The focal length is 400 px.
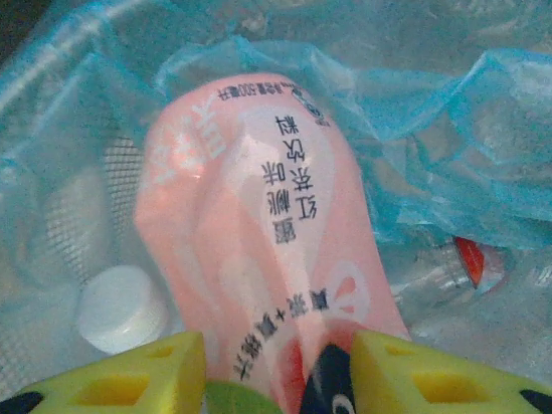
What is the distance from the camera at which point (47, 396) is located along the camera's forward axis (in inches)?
2.45

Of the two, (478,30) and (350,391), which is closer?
(350,391)

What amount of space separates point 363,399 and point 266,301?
0.096ft

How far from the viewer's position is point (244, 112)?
91 millimetres

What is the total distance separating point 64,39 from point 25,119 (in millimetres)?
23

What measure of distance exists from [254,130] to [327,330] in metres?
0.05

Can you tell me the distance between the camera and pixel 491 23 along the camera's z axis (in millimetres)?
133

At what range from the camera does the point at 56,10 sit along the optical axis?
30.5 cm

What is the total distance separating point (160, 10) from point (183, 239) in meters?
0.07

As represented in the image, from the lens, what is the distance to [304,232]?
8.7 cm

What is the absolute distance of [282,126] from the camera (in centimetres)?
9.0

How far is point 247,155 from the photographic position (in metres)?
0.09

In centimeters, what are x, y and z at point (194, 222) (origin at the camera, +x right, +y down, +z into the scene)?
(-1.9, 0.4, 9.2)

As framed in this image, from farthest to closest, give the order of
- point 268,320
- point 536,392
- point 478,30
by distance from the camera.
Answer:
point 478,30
point 268,320
point 536,392

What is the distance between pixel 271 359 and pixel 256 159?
4.3cm

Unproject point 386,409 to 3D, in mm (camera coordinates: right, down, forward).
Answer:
(19, 35, 68)

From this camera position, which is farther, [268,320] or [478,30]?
[478,30]

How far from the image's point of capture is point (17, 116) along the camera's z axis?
0.294ft

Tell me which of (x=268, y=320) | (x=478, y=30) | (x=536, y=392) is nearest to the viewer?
(x=536, y=392)

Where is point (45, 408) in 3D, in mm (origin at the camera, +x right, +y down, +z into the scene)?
(-35, 31, 59)

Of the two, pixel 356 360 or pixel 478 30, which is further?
pixel 478 30

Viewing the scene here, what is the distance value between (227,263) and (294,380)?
28 millimetres

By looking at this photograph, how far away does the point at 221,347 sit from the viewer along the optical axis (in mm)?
89
